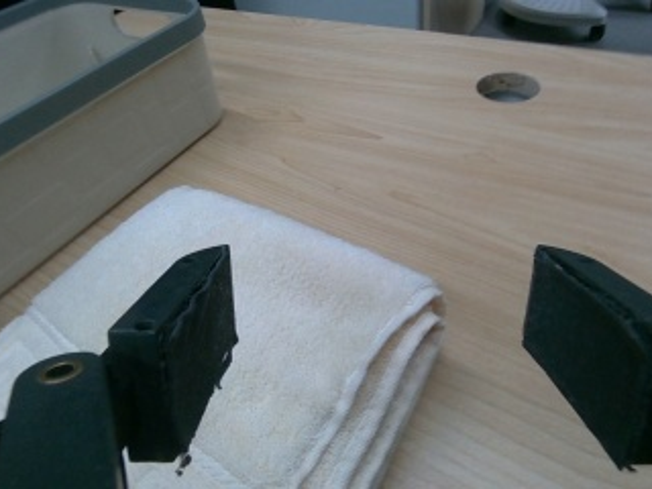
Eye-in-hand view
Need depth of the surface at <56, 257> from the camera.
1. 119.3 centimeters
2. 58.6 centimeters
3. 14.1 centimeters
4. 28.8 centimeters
4
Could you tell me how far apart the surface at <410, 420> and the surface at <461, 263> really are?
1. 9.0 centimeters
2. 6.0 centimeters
1
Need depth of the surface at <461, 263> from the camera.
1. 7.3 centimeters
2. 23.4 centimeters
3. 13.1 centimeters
2
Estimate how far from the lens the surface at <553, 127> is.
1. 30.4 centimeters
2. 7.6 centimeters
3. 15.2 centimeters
1
